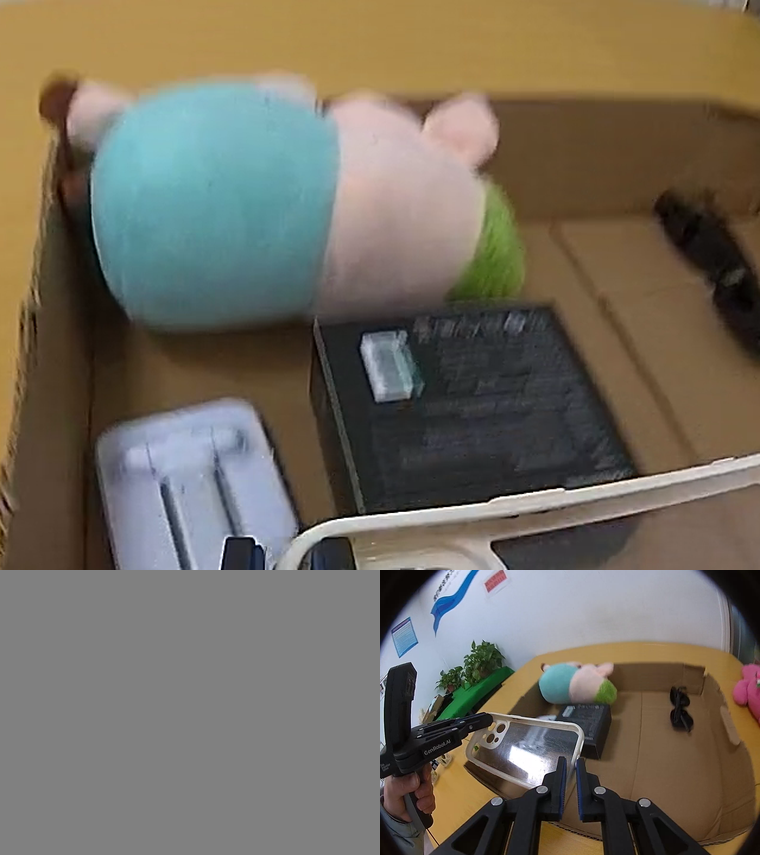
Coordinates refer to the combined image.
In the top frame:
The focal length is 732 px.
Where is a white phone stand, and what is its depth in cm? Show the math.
Position in the image: (192, 509)
Opposite edges: (112, 548), (293, 510)
Size in pixels = √((293 - 112)² + (548 - 510)²) = 185 px
Actual size ≈ 6.5 cm
Depth = focal length × actual size / size in pixels = 732 × 6.5 / 185 = 25.7 cm
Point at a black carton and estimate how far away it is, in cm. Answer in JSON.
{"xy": [469, 405], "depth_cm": 24.9}
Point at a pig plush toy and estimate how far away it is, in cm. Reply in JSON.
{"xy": [268, 213], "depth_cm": 26.9}
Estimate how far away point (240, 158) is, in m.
0.265
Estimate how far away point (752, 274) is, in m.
0.341
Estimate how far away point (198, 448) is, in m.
0.264
